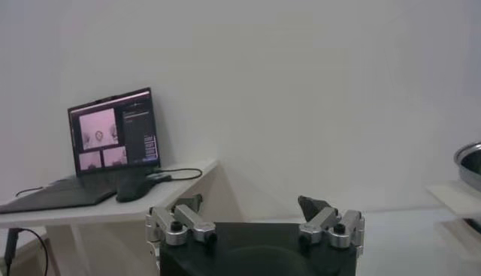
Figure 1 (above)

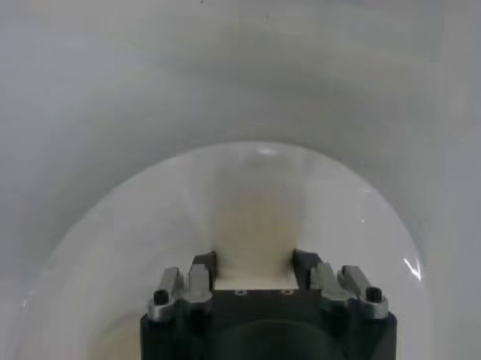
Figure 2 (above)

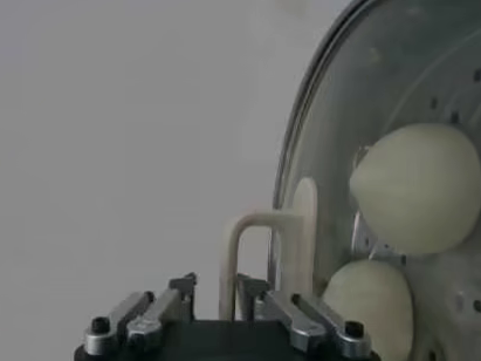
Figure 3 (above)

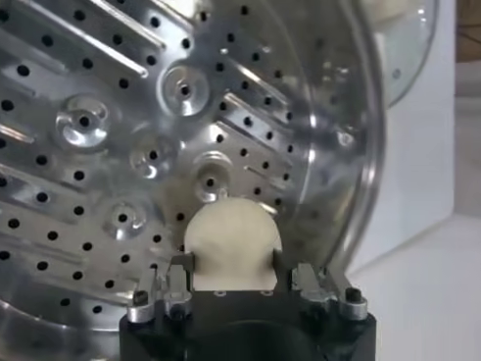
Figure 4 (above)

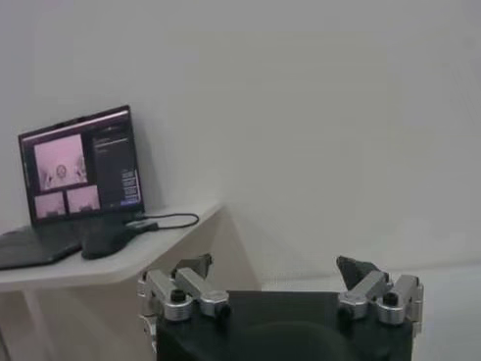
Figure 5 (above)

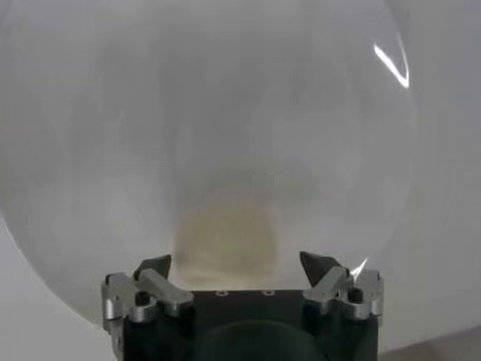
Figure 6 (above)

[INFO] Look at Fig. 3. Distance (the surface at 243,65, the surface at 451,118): 342 mm
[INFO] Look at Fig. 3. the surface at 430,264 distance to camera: 254 mm
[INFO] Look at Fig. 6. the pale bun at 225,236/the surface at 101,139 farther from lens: the pale bun at 225,236
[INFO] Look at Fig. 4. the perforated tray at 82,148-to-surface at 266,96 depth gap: 51 mm
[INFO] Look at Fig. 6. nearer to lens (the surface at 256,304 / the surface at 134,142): the surface at 256,304
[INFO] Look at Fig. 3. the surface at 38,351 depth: 500 mm
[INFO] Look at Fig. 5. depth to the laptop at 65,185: 850 mm
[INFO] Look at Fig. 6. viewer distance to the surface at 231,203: 258 mm
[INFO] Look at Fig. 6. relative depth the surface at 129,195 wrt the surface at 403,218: -87 mm
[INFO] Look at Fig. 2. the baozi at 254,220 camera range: 244 mm
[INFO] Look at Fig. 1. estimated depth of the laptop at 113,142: 827 mm
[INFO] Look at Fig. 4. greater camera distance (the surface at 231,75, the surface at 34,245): the surface at 231,75
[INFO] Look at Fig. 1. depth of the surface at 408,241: 511 mm
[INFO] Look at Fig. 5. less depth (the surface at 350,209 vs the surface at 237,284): the surface at 350,209
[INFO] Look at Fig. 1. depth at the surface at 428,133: 597 mm
